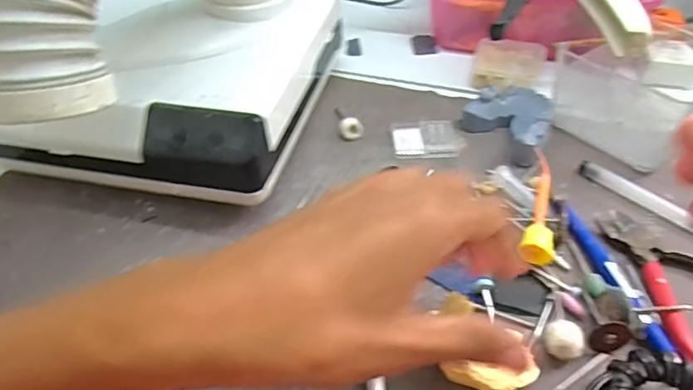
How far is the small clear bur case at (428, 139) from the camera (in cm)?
40.3
